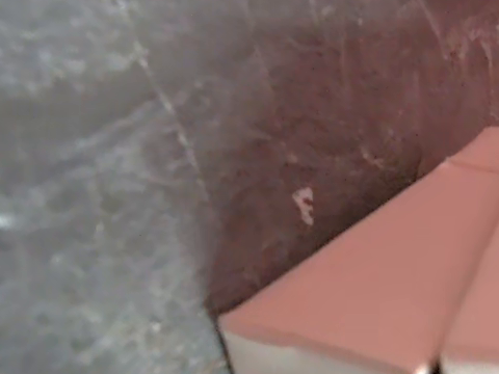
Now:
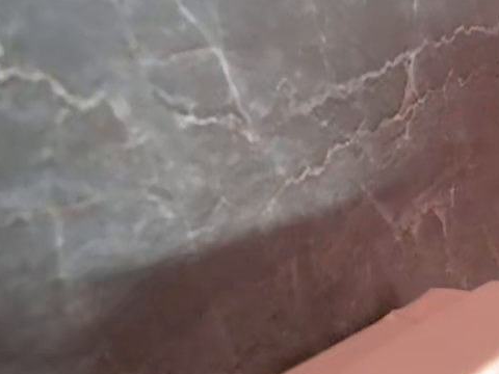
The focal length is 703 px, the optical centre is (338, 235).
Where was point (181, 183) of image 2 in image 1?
out of view
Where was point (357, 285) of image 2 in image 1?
[404, 92]
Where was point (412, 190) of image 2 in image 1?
[460, 10]
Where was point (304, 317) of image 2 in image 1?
[350, 105]
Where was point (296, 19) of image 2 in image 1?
out of view
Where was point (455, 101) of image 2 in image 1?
out of view
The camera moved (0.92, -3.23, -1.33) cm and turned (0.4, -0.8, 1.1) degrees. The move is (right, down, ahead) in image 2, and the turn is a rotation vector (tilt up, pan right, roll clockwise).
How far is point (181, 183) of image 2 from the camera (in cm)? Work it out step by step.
Match in image 1: out of view, so can't triangulate
Estimated depth ≈ 10.2 cm
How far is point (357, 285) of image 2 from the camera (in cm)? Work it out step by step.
Match in image 1: (404, 92)
Lens distortion: small, but non-square pixels can throw off triangulation
Estimated depth ≈ 13.8 cm
